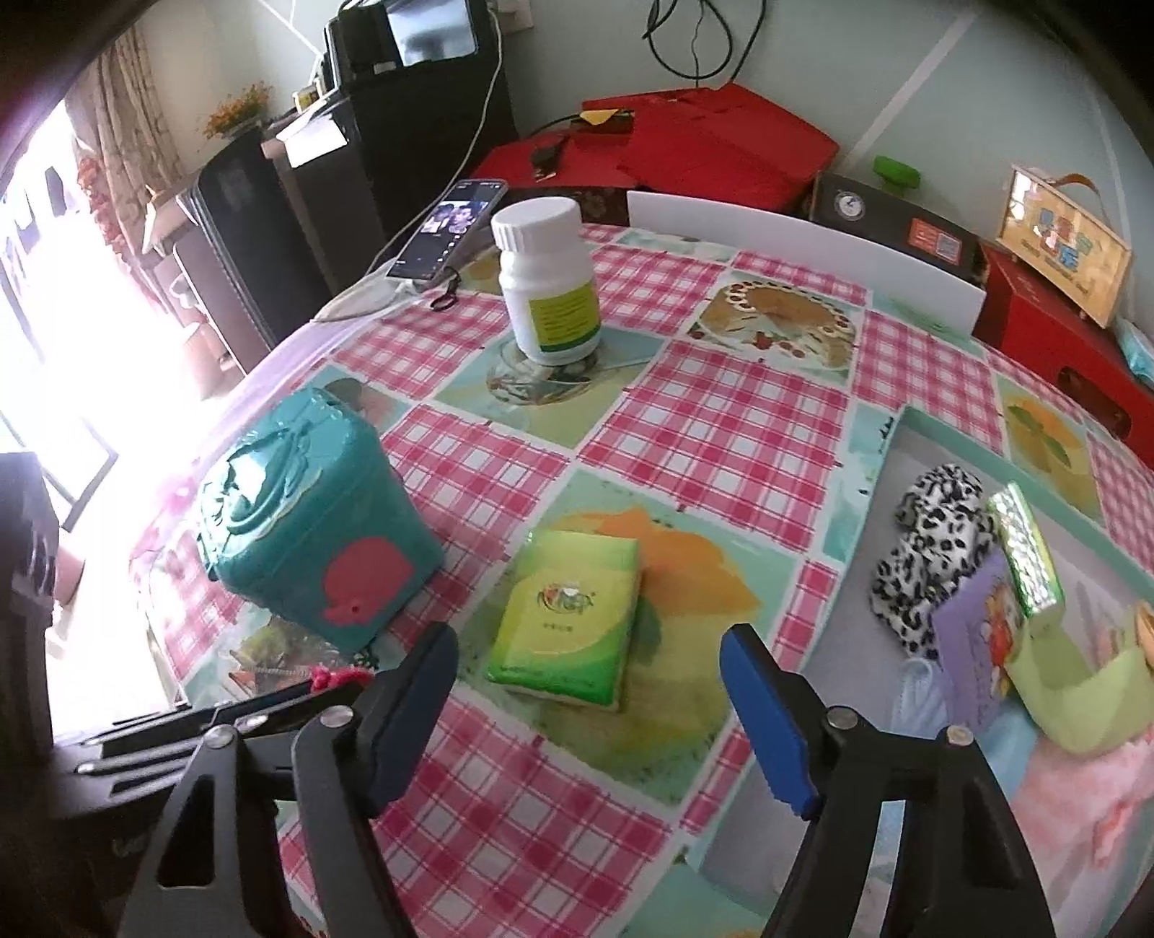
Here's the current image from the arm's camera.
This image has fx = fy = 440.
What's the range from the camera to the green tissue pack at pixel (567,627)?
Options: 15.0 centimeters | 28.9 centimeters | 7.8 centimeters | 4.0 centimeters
15.0 centimeters
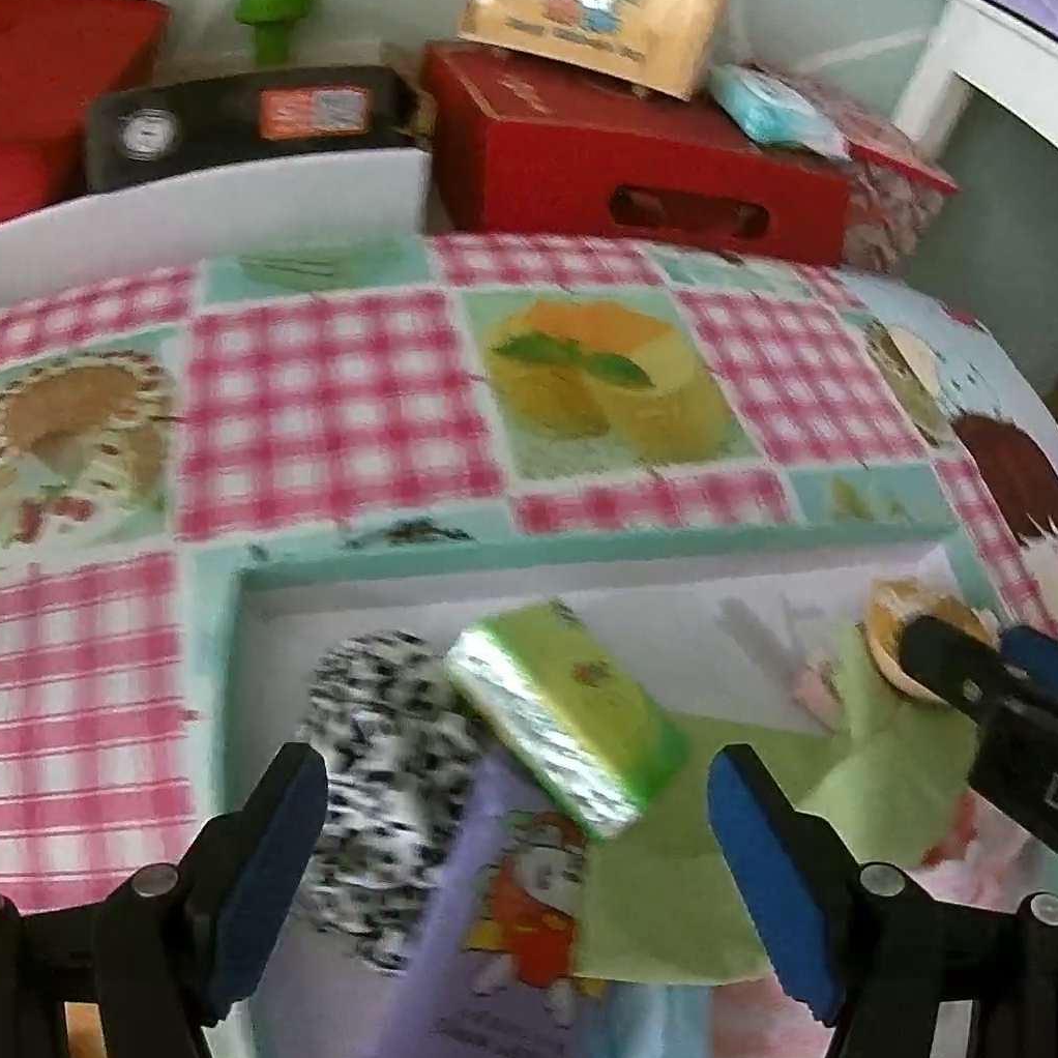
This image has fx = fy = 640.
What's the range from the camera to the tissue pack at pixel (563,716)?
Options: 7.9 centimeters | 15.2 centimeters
15.2 centimeters
